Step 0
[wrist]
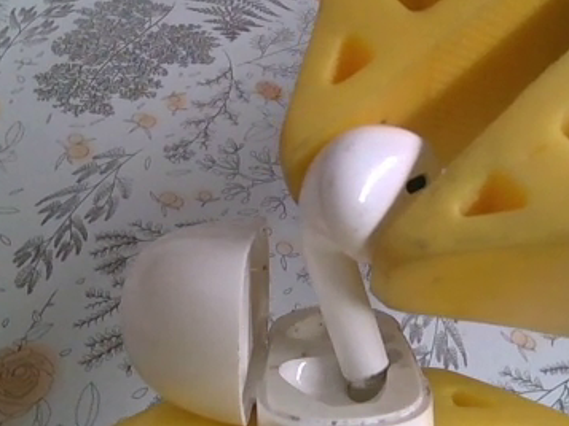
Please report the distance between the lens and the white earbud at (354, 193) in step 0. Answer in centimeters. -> 6.2
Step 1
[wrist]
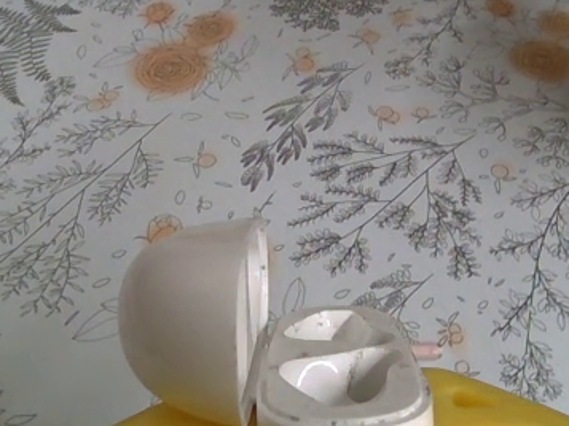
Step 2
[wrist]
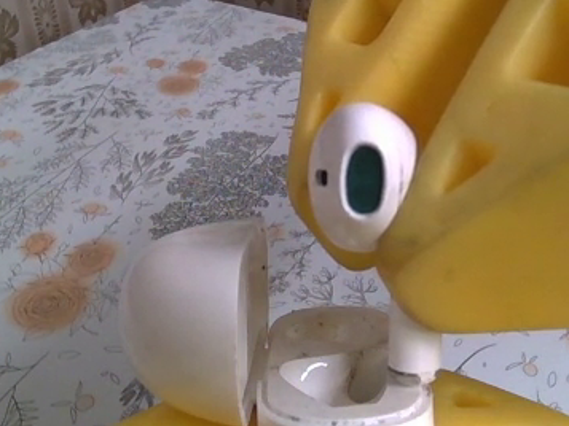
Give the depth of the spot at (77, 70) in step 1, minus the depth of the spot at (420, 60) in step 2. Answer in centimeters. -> 29.3
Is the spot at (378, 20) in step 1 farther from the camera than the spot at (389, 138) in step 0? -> yes
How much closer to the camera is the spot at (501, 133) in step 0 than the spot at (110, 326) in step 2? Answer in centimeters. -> 30.5
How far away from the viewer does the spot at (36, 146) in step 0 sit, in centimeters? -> 35.4
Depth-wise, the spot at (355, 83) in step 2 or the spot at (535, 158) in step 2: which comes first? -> spot at (535, 158) in step 2
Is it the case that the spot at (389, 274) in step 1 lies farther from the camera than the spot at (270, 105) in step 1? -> no
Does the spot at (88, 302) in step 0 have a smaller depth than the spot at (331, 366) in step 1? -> no
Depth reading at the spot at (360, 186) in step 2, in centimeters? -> 6.1
